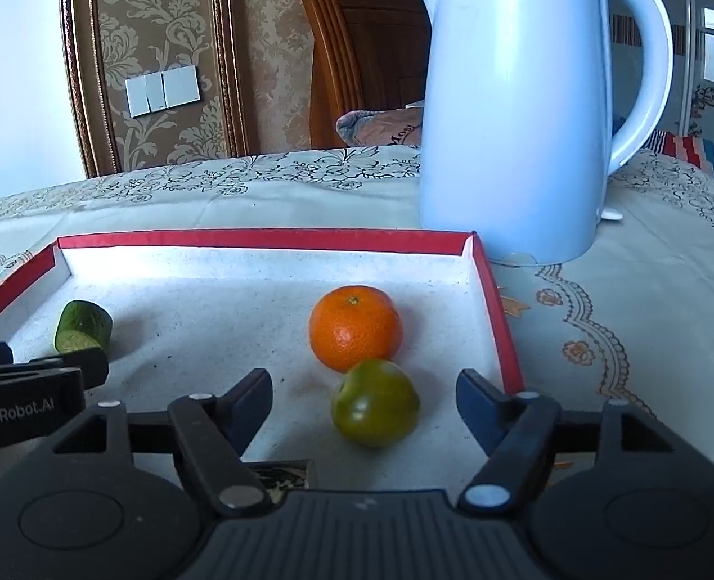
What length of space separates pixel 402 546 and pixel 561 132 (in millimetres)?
267

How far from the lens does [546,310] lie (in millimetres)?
228

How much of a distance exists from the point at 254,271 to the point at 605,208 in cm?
28.5

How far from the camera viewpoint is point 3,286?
222 millimetres

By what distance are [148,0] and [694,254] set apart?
3.447ft

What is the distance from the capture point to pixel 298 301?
0.800 feet

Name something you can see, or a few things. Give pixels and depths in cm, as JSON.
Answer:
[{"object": "tall white kettle", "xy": [518, 104], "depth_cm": 23.6}, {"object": "green tomato", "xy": [376, 402], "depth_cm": 14.4}, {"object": "orange", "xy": [356, 327], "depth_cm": 17.9}]

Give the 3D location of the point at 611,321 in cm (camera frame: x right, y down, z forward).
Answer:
(15.0, 2.0, 21.5)

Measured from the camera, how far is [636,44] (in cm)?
230.7

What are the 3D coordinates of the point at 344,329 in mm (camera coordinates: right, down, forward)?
(-6, 17, 179)

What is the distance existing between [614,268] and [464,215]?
0.392 ft

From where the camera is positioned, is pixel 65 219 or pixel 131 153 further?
pixel 131 153

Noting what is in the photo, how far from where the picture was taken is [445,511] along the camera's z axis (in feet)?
0.177

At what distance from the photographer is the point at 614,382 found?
177 mm

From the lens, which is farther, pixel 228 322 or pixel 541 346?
pixel 228 322

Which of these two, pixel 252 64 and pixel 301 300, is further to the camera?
pixel 252 64

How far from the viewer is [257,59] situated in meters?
0.974

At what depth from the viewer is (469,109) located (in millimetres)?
253
